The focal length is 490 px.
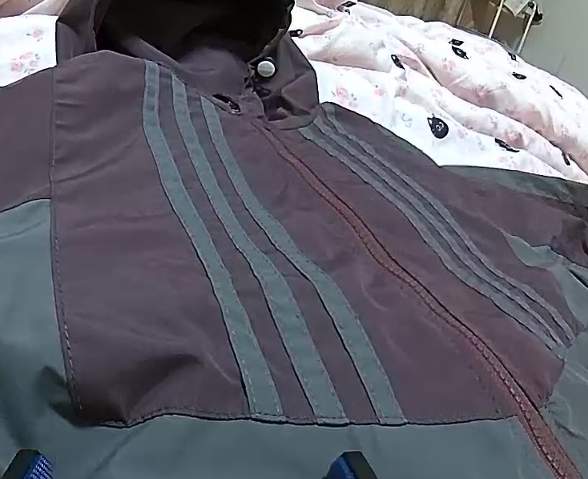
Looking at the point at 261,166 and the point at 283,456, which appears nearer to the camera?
the point at 283,456

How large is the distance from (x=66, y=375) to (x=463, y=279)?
0.622 feet

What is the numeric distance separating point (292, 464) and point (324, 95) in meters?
0.37

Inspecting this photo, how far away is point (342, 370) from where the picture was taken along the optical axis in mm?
136

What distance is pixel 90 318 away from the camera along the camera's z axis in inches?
4.45

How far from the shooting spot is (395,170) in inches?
12.47

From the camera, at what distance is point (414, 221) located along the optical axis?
261mm

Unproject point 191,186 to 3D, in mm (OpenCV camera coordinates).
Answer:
(-41, -22, 198)

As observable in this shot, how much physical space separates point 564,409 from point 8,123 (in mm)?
252

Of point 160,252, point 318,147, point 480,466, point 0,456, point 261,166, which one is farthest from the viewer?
point 318,147

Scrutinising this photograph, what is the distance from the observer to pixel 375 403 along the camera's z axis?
0.13 m

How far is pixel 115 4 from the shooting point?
0.33 m

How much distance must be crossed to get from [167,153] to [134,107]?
4.1cm

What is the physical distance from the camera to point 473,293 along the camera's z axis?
22.1 centimetres

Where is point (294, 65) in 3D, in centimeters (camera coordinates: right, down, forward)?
(0.6, -14.5, 39.3)

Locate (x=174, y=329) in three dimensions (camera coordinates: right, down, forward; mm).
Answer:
(-31, 23, 122)

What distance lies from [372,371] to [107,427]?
3.07 inches

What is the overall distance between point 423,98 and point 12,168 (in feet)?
1.50

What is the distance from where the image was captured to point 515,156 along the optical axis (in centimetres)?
54.4

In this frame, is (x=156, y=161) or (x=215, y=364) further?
(x=156, y=161)

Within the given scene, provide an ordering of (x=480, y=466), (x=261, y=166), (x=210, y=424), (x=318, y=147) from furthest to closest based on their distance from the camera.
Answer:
(x=318, y=147) > (x=261, y=166) > (x=480, y=466) > (x=210, y=424)

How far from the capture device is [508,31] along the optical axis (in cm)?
199.2

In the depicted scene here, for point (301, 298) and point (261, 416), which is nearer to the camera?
point (261, 416)
